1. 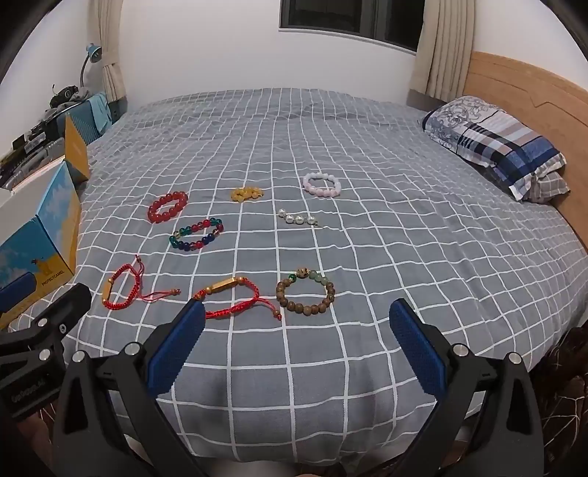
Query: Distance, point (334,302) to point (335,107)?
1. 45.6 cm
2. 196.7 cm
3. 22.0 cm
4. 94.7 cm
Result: 4. 94.7 cm
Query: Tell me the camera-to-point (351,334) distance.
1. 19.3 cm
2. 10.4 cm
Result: 1. 19.3 cm
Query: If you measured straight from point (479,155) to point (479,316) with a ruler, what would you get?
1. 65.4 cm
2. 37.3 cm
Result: 1. 65.4 cm
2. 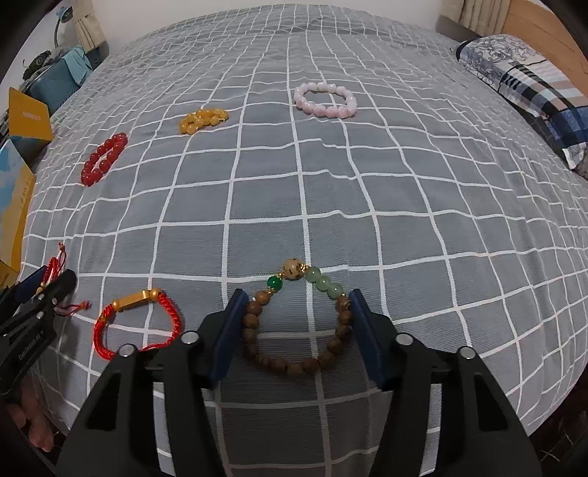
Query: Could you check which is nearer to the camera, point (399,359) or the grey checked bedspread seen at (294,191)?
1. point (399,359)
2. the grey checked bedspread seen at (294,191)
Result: 1. point (399,359)
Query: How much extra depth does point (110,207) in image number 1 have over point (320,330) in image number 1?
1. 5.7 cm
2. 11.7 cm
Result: 2. 11.7 cm
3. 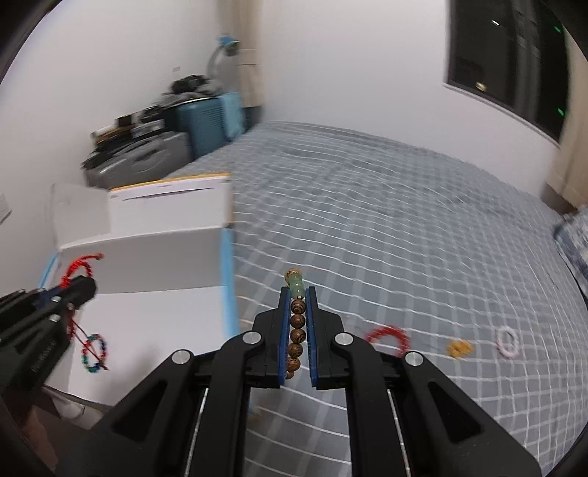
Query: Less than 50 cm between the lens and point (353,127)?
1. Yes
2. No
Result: 2. No
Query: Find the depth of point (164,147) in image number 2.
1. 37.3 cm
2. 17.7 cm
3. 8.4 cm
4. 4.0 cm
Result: 2. 17.7 cm
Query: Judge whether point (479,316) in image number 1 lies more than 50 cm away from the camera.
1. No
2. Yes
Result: 1. No
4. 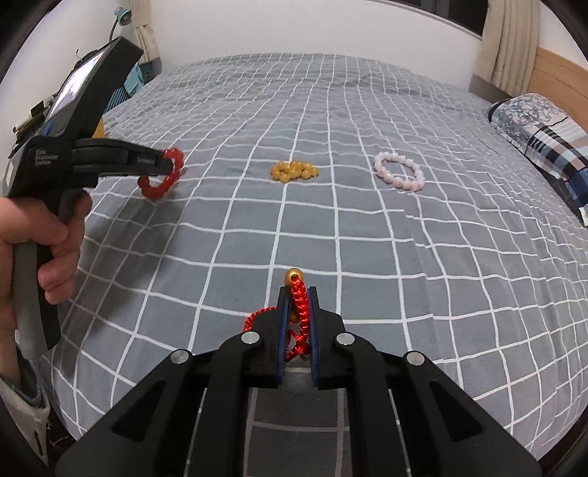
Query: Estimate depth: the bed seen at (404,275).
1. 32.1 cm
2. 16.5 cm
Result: 2. 16.5 cm
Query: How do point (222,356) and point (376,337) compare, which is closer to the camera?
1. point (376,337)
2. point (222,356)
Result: 2. point (222,356)
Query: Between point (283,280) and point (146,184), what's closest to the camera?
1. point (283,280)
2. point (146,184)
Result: 1. point (283,280)
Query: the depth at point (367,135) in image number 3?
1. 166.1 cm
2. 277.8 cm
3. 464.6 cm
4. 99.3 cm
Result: 4. 99.3 cm
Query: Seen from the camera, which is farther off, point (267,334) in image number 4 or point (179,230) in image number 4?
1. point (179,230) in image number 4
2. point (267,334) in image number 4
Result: 1. point (179,230) in image number 4
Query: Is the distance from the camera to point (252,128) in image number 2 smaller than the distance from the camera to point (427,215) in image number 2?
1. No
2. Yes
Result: 1. No
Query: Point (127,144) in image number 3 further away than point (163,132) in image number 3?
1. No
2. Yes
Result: 1. No
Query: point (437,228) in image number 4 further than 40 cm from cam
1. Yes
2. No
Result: 2. No
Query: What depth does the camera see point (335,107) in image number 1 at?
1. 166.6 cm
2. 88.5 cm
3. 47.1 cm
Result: 2. 88.5 cm
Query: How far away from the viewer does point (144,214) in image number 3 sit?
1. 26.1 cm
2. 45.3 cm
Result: 2. 45.3 cm
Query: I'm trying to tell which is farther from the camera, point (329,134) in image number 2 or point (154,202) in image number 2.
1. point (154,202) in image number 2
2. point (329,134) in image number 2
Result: 2. point (329,134) in image number 2
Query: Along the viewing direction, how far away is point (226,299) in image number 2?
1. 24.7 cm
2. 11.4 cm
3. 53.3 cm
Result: 2. 11.4 cm
